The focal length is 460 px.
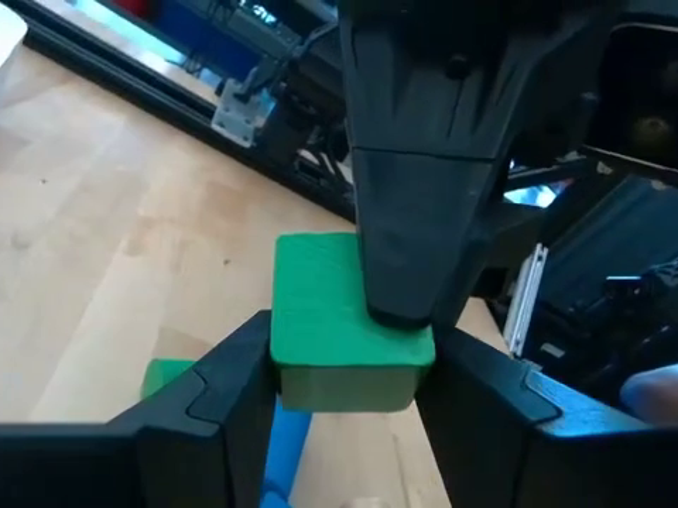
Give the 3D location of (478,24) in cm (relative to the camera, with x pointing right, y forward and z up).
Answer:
(3.0, 10.3, 5.0)

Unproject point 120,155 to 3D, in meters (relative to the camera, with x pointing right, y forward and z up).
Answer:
(-0.198, 0.399, 0.089)

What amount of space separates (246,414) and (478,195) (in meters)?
0.06

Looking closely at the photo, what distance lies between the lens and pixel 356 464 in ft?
1.00

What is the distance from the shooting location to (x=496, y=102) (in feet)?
0.33

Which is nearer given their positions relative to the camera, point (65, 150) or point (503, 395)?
point (503, 395)

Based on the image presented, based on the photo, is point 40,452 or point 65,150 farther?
point 65,150

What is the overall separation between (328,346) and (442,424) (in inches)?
1.01

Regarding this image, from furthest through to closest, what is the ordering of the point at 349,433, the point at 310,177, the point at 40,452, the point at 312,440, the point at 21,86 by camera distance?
the point at 310,177 → the point at 21,86 → the point at 349,433 → the point at 312,440 → the point at 40,452

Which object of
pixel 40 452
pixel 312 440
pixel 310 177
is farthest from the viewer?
pixel 310 177

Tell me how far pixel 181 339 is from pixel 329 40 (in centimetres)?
33.7

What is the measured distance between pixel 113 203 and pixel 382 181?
0.31 metres

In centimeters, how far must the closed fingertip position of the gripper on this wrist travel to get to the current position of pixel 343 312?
2.3

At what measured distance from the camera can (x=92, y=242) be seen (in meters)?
0.30

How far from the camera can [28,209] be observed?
290 mm

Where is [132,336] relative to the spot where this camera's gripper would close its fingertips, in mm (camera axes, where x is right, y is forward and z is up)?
(-127, 159, -30)

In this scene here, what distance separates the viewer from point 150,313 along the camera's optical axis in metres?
0.29

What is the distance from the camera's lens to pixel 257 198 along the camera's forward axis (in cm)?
49.5

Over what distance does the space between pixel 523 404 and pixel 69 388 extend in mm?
232

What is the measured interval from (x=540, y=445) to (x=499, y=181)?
6.0 cm

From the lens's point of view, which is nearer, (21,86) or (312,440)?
(312,440)

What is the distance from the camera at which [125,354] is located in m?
0.26

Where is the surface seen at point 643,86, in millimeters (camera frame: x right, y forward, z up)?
(91, 145, 50)

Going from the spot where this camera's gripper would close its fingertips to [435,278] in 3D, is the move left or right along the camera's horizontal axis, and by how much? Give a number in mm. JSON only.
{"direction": "right", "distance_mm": 18}

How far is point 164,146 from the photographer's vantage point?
0.46 meters

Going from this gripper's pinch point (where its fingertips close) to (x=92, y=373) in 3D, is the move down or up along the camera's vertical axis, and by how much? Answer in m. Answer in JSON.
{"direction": "down", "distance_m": 0.045}

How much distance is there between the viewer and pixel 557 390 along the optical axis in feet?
0.23
